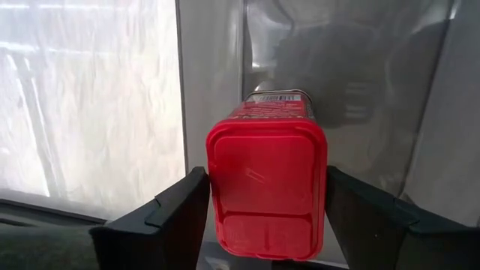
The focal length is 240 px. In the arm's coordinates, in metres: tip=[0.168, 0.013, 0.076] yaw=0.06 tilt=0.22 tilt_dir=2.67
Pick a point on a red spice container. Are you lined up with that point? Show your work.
Red spice container: at (267, 187)
Spot straight below the gripper: (264, 180)
Offset right in the image ≈ 0.003 m
Offset up in the image ≈ 0.003 m
Image right, in the arm's axes = (cos(yaw), sin(yaw)) = (cos(0.06), sin(0.06)) = (0.998, 0.060)
Image up, in the arm's axes = (-sin(yaw), cos(yaw)) = (-0.060, 0.998)
Move = offset right × image right + offset up × image up = 0.003 × (0.998, 0.060) + 0.003 × (-0.060, 0.998) = (0.003, 0.003) m
Goal = tip + move = (0.168, 0.013) + (0.003, 0.003) = (0.171, 0.016) m
Distance to move = √(0.003² + 0.003²) = 0.004 m
Lined up (within 0.02 m)? 0.004 < 0.02, so yes
